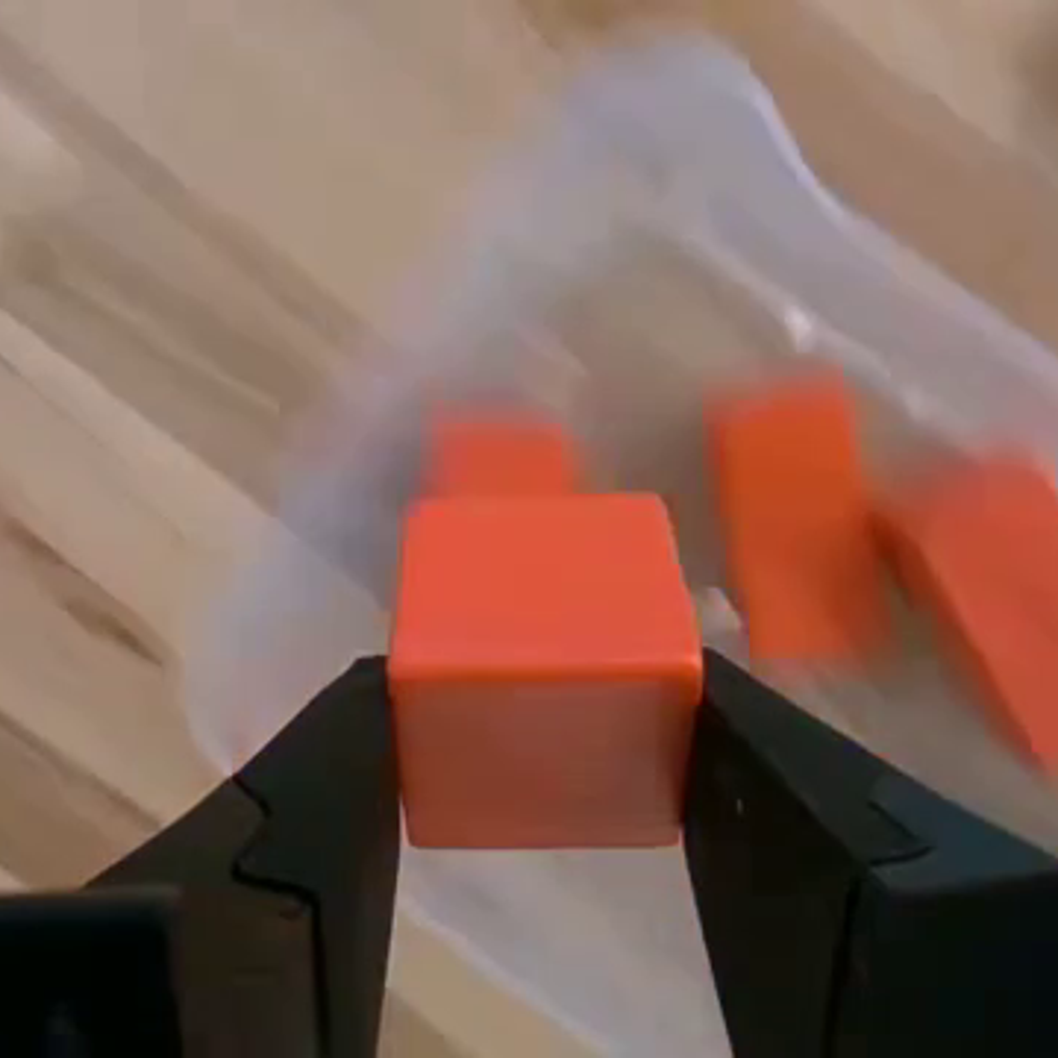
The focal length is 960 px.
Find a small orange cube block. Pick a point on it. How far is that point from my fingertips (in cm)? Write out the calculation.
Where the fingertips would meet: at (533, 694), depth ≈ 10.9 cm
Small orange cube block: at (542, 668), depth ≈ 9.2 cm
Ahead = object depth − fingertip depth = 9.2 − 10.9 = -1.7 cm
Right of the fingertips ≈ -0.1 cm
Down from the fingertips ≈ -0.5 cm
Distance = √(ahead² + right² + down²) = √((-1.7)² + (-0.1)² + (-0.5)²) = 1.8 cm
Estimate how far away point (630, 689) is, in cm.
9.2
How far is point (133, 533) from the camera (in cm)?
24.8
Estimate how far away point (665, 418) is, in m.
0.224
